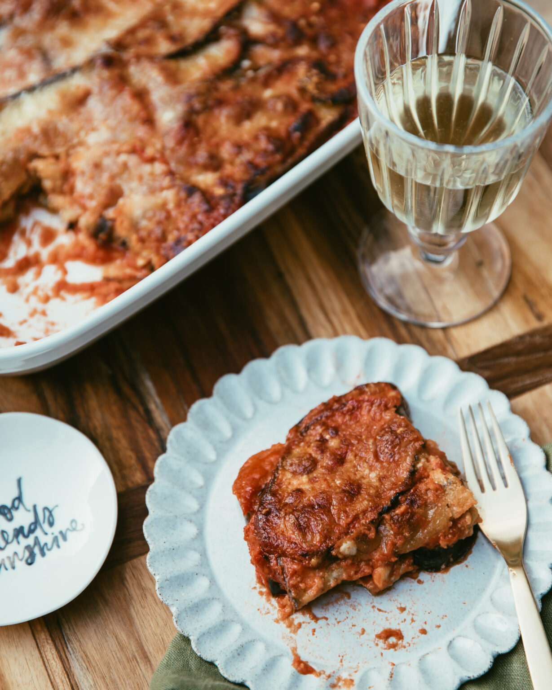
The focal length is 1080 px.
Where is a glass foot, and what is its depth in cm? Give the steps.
Location: (432, 279)
Edge pixels: (358, 264), (507, 284)
Span in pixels = sqrt((507 - 358)**2 + (284 - 264)**2) = 150 px
Real span ~ 7.6 cm
Depth = focal length * real span / span in pixels = 1080 * 7.6 / 150 = 54.7 cm
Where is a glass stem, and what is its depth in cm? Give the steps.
Location: (436, 245)
Edge pixels: (411, 241), (459, 248)
Span in pixels = sqrt((459 - 411)**2 + (248 - 241)**2) = 49 px
Real span ~ 2.3 cm
Depth = focal length * real span / span in pixels = 1080 * 2.3 / 49 = 50.7 cm
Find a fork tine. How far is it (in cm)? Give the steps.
Location: (468, 460)
Edge pixels: (459, 410), (477, 500)
Span in pixels = sqrt((477 - 459)**2 + (500 - 410)**2) = 92 px
Real span ~ 4.1 cm
Depth = focal length * real span / span in pixels = 1080 * 4.1 / 92 = 48.1 cm
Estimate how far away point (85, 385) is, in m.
0.527
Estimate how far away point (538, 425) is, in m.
0.504
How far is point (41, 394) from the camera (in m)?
0.527
